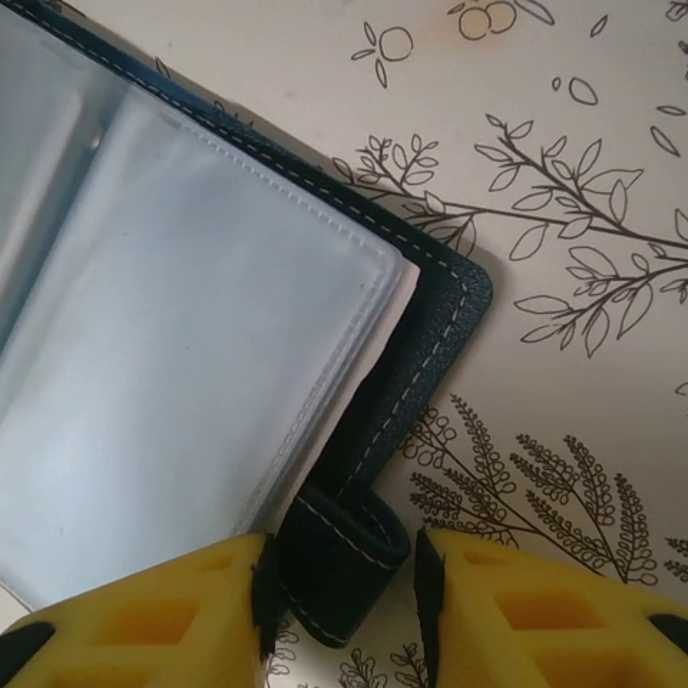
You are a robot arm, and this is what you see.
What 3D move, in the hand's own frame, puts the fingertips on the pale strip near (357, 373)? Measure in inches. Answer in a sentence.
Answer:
In the tool frame, the pale strip near (357, 373) is offset from the fingertips by 0.1 in to the right, 1.2 in up and 0.2 in forward.
